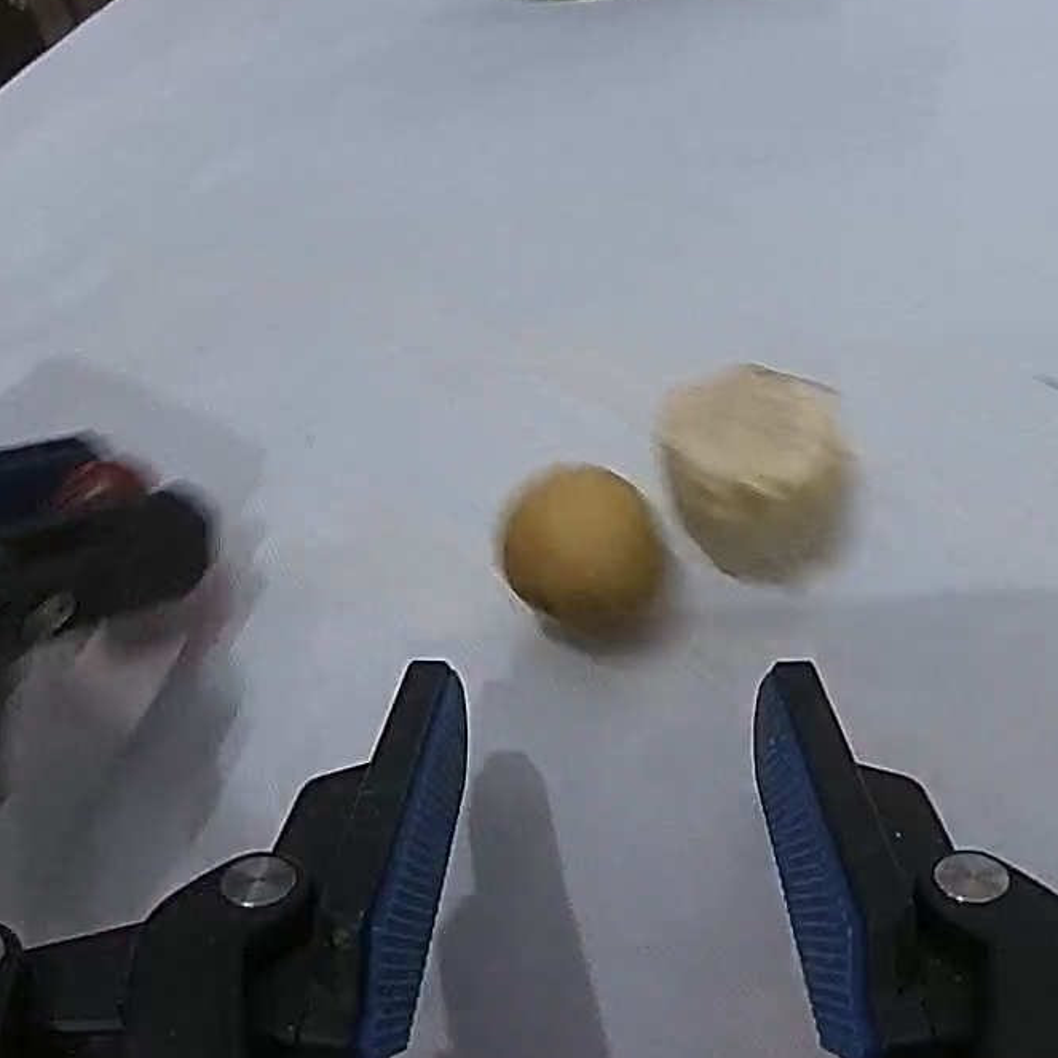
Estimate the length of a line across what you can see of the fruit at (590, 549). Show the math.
Real span ~ 2.3 cm
Opposite edges: (532, 609), (643, 497)
Span in pixels = sqrt((643 - 532)**2 + (609 - 497)**2) = 158 px
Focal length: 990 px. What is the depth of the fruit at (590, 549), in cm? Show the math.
Distance from the camera = focal length * real span / span in pixels = 990 * 2.3 / 158 = 14.4 cm
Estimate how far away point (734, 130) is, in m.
0.227
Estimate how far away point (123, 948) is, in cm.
7.2
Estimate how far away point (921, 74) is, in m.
0.231
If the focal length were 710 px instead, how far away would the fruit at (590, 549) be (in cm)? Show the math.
Distance from the camera = focal length * real span / span in pixels = 710 * 2.3 / 158 = 10.3 cm
